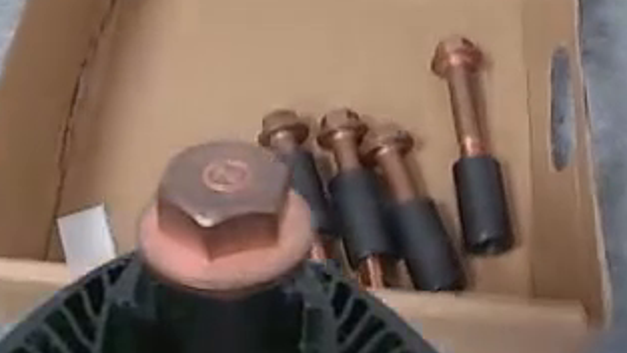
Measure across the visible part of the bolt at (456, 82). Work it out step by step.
Actual size ≈ 4.6 cm
Opposite edges: (454, 36), (459, 147)
Size in the image = √((459 − 454)² + (147 − 36)²) = 111 px
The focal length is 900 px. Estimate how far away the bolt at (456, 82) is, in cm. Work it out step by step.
Depth = focal length × actual size / size in the image = 900 × 4.6 / 111 = 37.3 cm
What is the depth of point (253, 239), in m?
0.107
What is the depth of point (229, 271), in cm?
10.7
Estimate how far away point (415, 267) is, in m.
0.318
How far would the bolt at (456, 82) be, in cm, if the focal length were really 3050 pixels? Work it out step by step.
Depth = focal length × actual size / size in the image = 3050 × 4.6 / 111 = 126.4 cm
